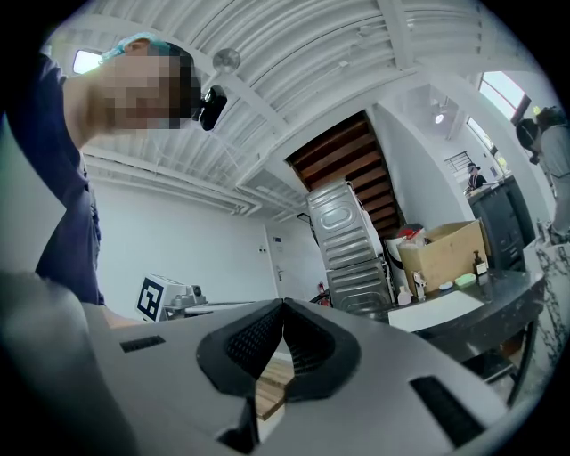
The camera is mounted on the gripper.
Operator: Let me know the depth of the point at column 378, row 159.
Robot: Roughly 1.58 m
Operator: Between the point at column 177, row 160 and the point at column 306, row 213, which is nearer the lens?
Robot: The point at column 177, row 160
Operator: how about the point at column 264, row 233, is it farther than 4.8 m from the camera
Robot: No
Operator: What distance is there between the point at column 306, row 213 and the point at column 166, row 190?
Robot: Roughly 2.78 m
Operator: Find the depth of the point at column 279, row 134.
Robot: Roughly 1.45 m
Operator: Report the depth value at the point at column 284, row 103.
Robot: Roughly 1.16 m
Operator: In this picture, how far from the camera is the point at column 166, row 190?
Robot: Roughly 1.48 m
Operator: Say how far the point at column 279, row 134 is from the point at column 284, row 103.
Robot: Roughly 0.37 m
